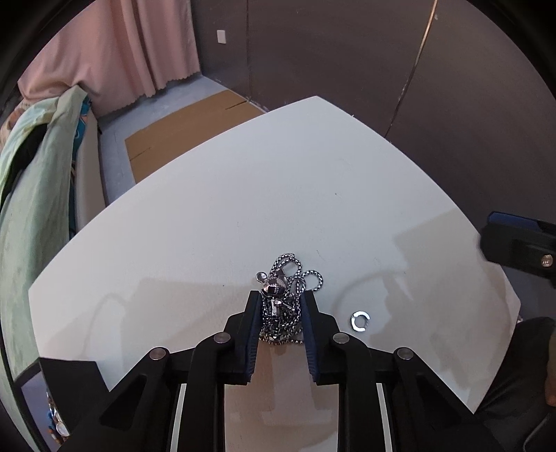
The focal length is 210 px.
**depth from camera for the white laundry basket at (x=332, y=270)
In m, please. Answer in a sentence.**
I can't spot any white laundry basket.

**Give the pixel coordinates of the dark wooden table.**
I can't find the dark wooden table in this picture.

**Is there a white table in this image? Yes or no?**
Yes.

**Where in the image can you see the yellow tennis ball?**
I don't see the yellow tennis ball anywhere in the frame.

